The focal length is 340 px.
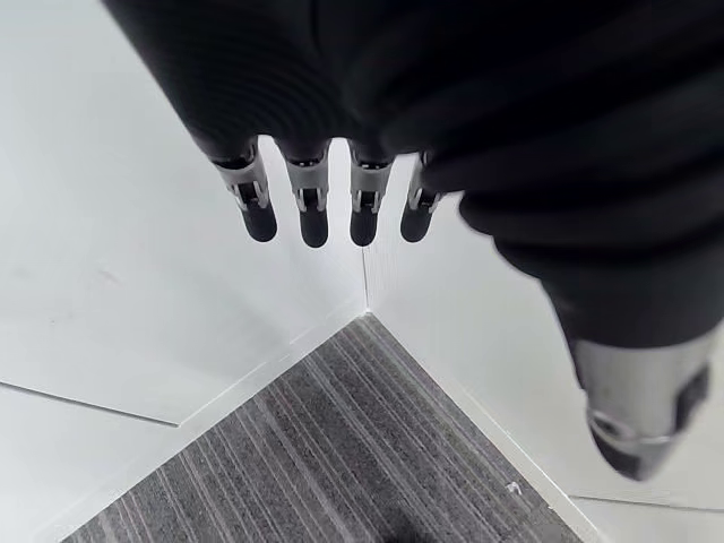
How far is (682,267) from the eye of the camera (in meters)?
0.064

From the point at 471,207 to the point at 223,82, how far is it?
5.6 cm

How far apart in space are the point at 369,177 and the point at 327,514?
0.589 meters

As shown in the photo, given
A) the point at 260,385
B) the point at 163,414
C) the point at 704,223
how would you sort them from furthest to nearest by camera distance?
1. the point at 260,385
2. the point at 163,414
3. the point at 704,223

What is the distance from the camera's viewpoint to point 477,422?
1.847 ft

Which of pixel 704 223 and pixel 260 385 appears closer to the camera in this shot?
pixel 704 223

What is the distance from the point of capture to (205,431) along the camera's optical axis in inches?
24.62

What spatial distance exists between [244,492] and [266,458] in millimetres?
60

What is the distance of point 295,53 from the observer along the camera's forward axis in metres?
0.061

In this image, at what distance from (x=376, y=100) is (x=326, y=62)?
11mm

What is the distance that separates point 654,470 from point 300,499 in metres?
0.579

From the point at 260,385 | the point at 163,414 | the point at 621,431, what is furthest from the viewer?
the point at 260,385

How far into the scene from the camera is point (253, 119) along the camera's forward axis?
0.074m

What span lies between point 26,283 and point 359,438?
1.664ft

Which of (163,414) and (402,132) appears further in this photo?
(163,414)

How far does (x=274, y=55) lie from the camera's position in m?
0.061

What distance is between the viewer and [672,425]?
0.348 ft

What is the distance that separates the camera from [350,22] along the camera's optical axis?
56mm

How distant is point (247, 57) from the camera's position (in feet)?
0.199

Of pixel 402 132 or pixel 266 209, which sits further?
pixel 266 209

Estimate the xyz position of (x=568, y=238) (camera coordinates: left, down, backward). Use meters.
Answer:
(-0.039, -0.008, -0.067)

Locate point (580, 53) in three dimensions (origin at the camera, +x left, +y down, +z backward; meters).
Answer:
(-0.031, -0.033, -0.051)

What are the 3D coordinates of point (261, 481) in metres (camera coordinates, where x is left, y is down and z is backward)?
(0.187, 0.345, -0.586)
